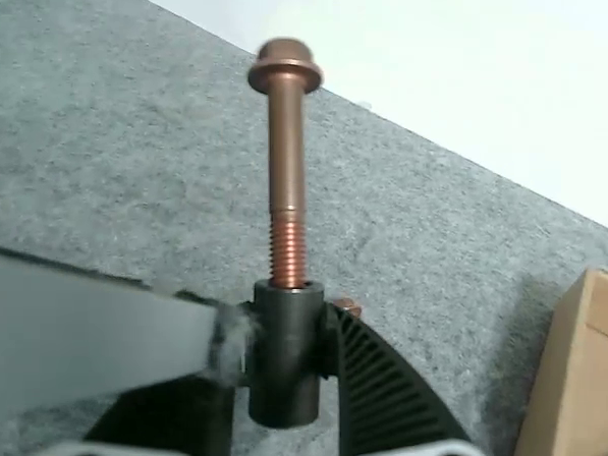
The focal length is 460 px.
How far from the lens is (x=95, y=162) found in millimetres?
302

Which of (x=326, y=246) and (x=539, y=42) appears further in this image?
(x=539, y=42)

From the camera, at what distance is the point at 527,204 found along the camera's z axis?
0.40 meters

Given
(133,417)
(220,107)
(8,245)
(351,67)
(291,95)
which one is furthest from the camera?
(351,67)

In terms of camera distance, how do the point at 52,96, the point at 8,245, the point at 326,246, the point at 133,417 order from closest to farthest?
the point at 133,417 → the point at 8,245 → the point at 326,246 → the point at 52,96

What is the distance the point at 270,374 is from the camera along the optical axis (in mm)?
106

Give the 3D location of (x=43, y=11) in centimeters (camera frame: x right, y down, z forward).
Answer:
(-25.2, -21.0, 44.8)

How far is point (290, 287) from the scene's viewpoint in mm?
109

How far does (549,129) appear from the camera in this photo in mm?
393

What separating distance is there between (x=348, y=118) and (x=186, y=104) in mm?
151

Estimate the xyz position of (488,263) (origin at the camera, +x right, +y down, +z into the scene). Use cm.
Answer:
(13.2, 2.5, 32.6)

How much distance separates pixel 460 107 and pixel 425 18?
0.275 ft

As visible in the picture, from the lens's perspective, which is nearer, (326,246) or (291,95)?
(291,95)

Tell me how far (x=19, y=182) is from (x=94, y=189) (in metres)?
0.04

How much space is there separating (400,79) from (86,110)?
0.27 meters

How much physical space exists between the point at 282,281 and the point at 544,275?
0.942 feet

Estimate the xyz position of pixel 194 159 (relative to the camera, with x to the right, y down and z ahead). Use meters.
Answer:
(-0.079, -0.049, 0.330)

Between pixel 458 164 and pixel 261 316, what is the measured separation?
0.36m

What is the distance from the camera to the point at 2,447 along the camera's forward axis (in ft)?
0.56

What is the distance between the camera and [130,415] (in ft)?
0.25

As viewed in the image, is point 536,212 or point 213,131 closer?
point 213,131

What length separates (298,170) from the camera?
11.3 cm

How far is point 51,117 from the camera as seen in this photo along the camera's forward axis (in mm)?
326
